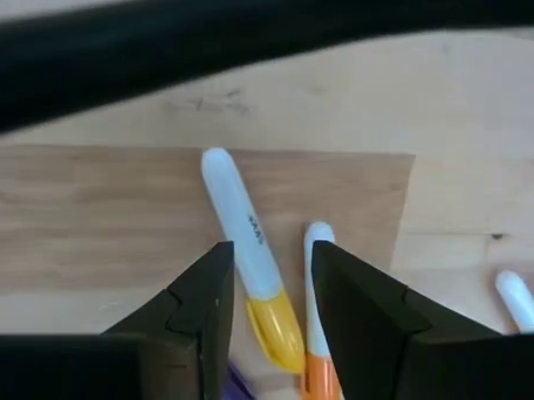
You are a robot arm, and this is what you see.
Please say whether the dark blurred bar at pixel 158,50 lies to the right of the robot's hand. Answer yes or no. no
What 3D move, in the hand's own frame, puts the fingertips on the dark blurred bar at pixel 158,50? 3.3 centimetres left; 5.7 centimetres up; 1.3 centimetres forward
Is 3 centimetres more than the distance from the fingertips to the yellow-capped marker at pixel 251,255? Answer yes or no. yes
